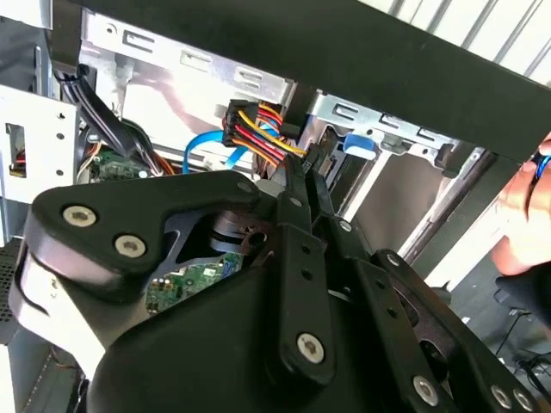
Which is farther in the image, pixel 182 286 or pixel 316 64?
pixel 182 286

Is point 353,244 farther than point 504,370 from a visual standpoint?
Yes

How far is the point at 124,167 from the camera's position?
328 mm

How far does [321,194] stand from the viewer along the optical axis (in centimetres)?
15.1

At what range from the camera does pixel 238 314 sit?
0.076 metres

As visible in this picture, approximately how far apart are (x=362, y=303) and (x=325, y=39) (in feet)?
0.329

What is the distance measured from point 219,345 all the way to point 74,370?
39.9 centimetres

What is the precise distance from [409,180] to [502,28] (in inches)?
7.20

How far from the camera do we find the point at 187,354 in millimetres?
63

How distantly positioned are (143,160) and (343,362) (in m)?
0.231

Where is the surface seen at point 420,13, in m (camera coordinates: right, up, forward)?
(0.125, 0.162, 0.288)

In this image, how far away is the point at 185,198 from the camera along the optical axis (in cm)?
9.8

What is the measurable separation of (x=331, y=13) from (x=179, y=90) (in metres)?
0.212

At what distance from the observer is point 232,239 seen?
118mm

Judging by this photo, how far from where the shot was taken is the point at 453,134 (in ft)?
0.536

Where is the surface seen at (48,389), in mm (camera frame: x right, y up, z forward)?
(-234, -193, 350)

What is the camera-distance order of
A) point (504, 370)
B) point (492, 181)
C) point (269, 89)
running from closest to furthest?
point (504, 370) < point (269, 89) < point (492, 181)

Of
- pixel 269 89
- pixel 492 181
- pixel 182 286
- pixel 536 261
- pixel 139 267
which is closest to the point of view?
pixel 139 267

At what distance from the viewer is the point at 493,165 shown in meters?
0.176

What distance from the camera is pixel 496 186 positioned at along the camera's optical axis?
0.603 ft

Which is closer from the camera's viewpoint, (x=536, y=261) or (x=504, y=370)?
(x=504, y=370)

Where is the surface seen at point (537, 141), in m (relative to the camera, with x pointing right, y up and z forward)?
(0.132, 0.031, 0.169)

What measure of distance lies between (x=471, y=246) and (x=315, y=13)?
449mm
